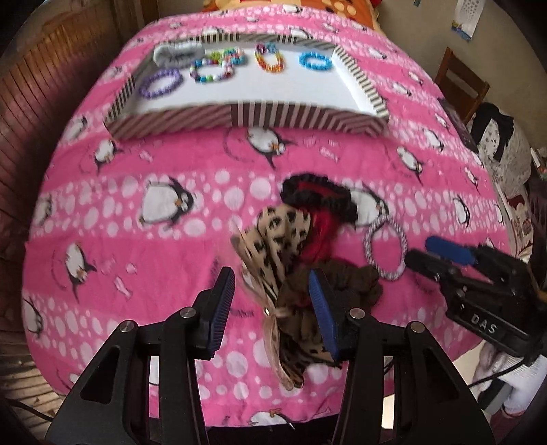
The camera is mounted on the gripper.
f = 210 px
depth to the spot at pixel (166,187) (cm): 18
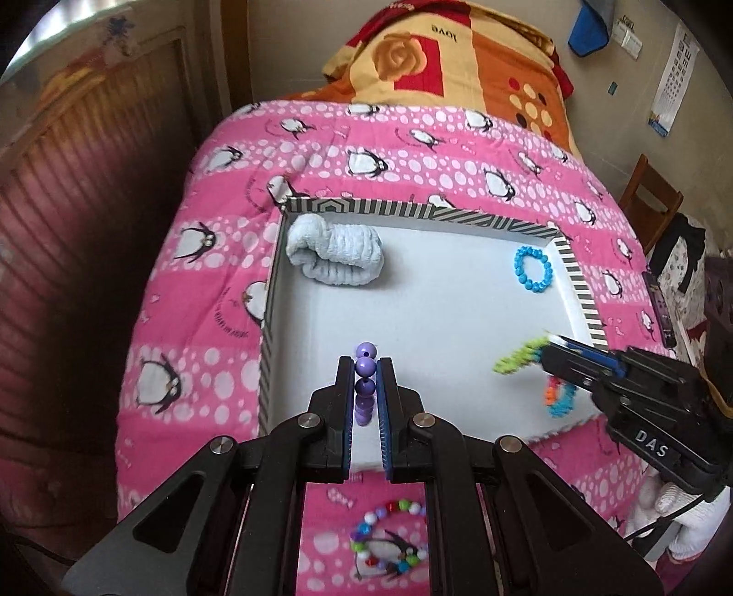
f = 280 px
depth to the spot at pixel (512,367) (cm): 17
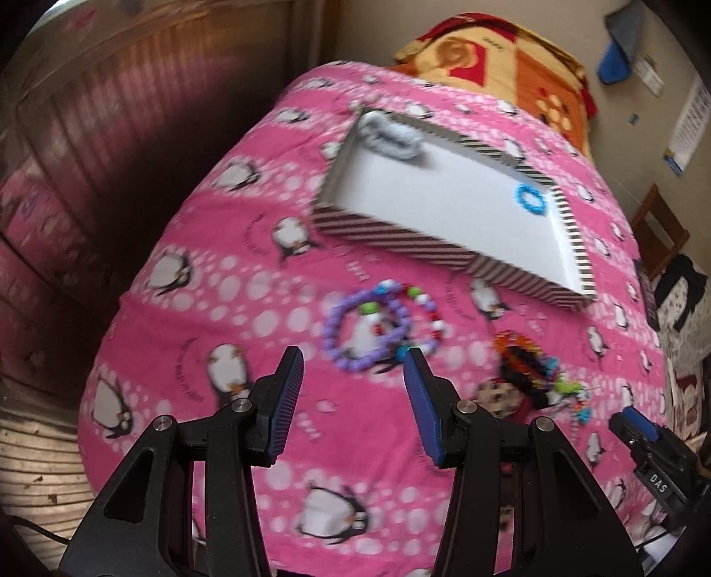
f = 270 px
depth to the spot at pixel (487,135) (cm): 40
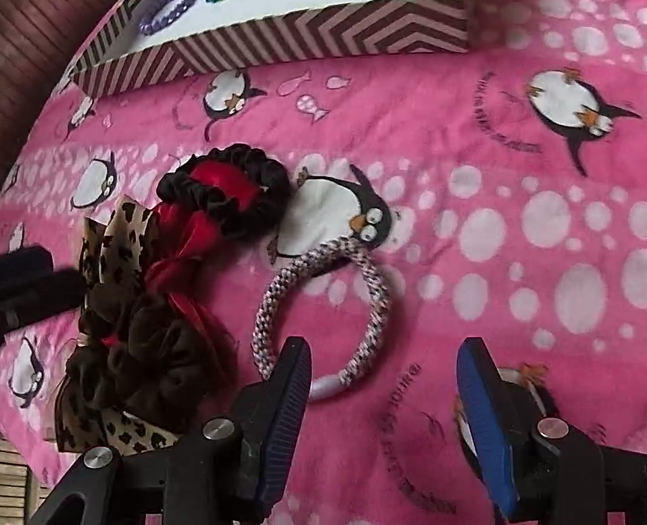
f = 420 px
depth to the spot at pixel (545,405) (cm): 12
